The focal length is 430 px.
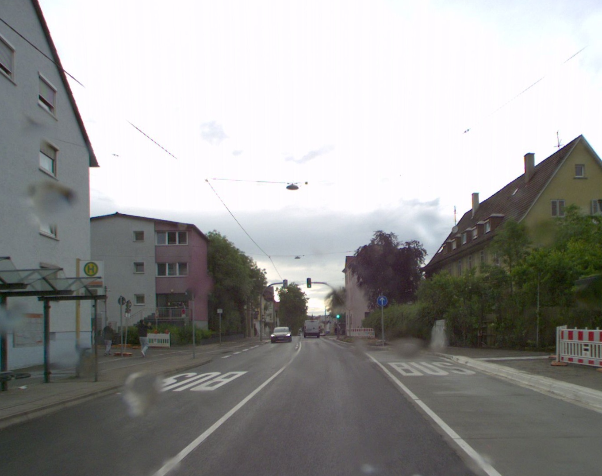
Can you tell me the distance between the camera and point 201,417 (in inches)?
268

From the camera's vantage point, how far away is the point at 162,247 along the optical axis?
125ft

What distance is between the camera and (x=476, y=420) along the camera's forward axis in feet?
19.3

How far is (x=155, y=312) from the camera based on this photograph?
32158 millimetres

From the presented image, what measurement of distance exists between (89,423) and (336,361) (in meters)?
11.1

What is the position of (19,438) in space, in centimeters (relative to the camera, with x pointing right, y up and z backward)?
(-397, -279, -593)

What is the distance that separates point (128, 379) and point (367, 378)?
6376 mm

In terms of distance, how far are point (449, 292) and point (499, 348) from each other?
15.3ft

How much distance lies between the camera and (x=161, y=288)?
37472mm

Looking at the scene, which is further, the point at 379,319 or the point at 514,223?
the point at 379,319

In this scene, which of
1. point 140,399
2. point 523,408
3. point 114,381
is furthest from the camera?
point 114,381

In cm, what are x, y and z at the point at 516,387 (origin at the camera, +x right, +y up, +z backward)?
(483, -324, -885)

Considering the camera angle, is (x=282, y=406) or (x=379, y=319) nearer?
(x=282, y=406)

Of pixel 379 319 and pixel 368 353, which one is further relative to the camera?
pixel 379 319

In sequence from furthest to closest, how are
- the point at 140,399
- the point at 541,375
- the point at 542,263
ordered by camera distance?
the point at 542,263, the point at 541,375, the point at 140,399

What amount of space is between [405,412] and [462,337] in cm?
1689

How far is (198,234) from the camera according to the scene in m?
41.0

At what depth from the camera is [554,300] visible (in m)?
16.3

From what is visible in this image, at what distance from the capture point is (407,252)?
42537 millimetres

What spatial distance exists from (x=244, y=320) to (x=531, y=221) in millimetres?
44920

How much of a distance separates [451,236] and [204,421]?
46.1m

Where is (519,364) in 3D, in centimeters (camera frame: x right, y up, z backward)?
(652, -364, -1187)

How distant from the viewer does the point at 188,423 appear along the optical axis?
6401 millimetres
